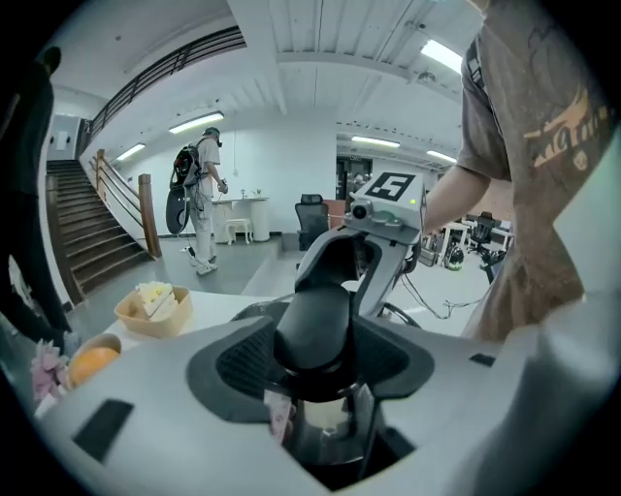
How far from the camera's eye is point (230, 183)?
8.226 ft

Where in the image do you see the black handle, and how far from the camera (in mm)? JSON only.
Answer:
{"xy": [311, 325], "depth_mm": 99}

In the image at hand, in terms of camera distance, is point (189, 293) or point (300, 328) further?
point (189, 293)

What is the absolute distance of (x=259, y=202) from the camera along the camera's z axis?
229.0 cm

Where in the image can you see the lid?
(326, 417)

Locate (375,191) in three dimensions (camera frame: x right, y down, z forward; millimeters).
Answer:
(86, -73, 176)

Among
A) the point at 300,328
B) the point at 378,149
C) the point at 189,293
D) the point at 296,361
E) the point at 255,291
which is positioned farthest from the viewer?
the point at 378,149

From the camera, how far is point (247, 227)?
242.2 cm

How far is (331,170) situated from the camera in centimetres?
258.8

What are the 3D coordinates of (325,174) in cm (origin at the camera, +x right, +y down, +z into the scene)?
(27.8, -137.2, 261.1)

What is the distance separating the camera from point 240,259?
1.772 metres

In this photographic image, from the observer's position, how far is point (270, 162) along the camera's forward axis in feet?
8.047

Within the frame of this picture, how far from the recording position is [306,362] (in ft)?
0.246

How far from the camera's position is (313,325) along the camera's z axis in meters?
0.098

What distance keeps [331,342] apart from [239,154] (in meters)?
3.222

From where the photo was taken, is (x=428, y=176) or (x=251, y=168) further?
(x=428, y=176)

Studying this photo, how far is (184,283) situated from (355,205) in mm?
1681

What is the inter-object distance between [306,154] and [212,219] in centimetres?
205.9

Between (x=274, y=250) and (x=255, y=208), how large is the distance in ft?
2.564
